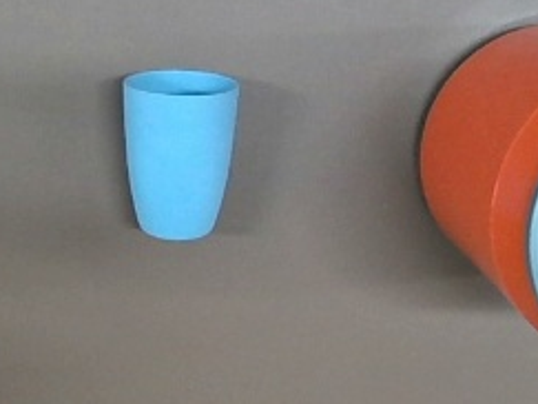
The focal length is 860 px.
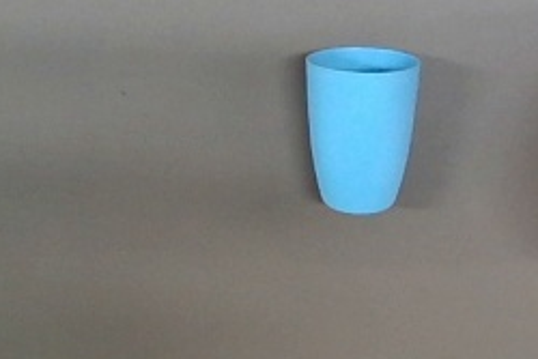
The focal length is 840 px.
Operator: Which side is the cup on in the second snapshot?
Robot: Right.
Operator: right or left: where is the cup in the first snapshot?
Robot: Left.
